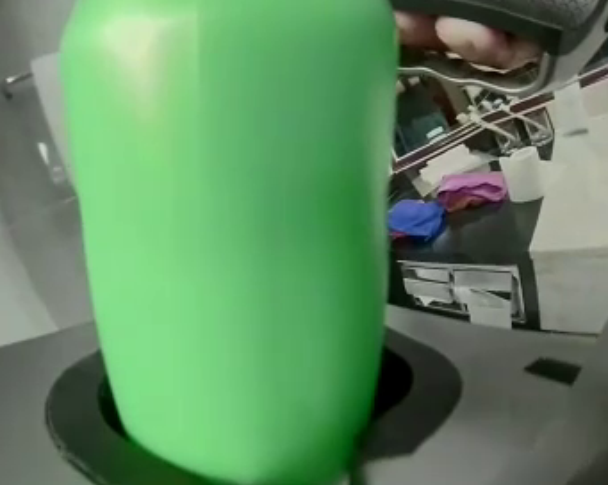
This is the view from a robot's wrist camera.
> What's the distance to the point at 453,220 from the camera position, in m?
That's 0.70 meters.
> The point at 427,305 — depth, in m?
About 0.77 meters from the camera.
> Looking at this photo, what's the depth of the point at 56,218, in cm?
That's 48 centimeters.
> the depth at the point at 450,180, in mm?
Roughly 749 millimeters.
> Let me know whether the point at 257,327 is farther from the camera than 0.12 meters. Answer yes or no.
no
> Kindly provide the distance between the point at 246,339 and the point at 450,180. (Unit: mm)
Straight line: 845 millimeters.
